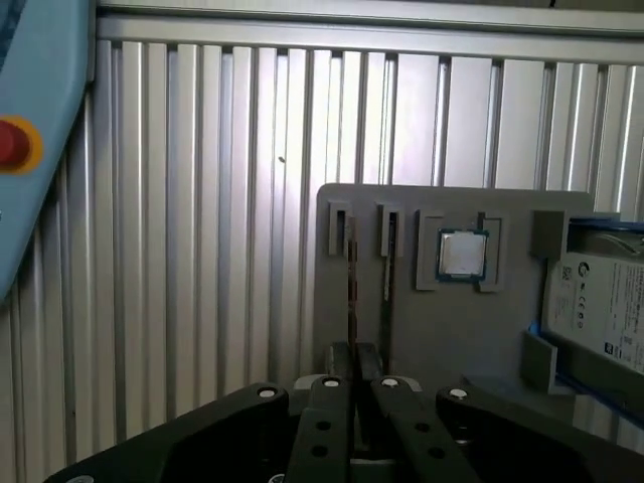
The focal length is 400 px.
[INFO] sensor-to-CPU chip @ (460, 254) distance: 28cm.
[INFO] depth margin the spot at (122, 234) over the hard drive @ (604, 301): 6cm.
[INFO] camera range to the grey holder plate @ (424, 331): 30cm.
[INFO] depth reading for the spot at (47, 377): 31cm.
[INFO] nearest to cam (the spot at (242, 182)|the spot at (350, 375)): The spot at (350, 375).
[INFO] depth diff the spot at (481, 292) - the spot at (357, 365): 16cm.
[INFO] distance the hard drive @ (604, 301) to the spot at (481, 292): 8cm.
